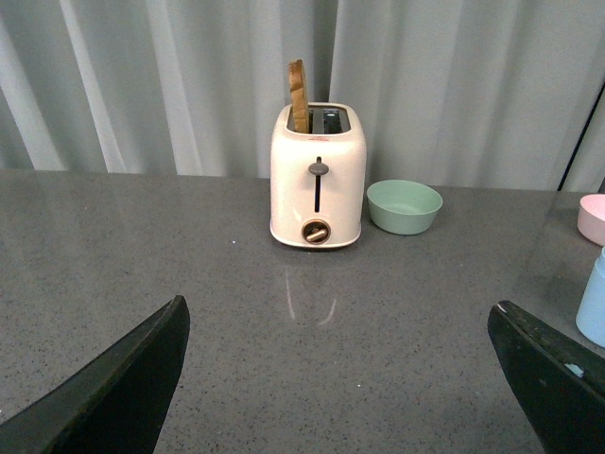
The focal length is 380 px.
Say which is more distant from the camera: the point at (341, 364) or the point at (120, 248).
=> the point at (120, 248)
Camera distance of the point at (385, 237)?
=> ~588 mm
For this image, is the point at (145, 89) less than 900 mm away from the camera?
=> yes
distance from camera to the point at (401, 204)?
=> ~670 mm
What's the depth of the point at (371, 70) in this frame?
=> ~650 mm
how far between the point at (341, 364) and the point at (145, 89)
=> ~620 mm
